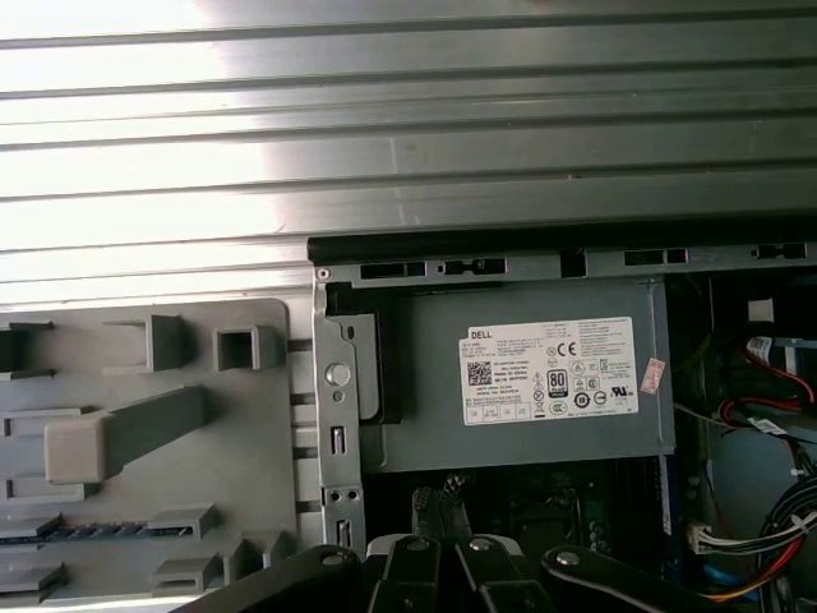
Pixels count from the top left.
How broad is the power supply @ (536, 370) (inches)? 3.1 inches.
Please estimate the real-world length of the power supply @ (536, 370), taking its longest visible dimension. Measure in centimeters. 13.4 centimeters.
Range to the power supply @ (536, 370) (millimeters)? 221 millimeters.
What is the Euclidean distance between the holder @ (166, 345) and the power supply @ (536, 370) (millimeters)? 256 millimeters.
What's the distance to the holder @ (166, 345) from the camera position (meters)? 0.348 meters.
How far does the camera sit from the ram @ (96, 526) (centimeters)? 35.7 centimeters.
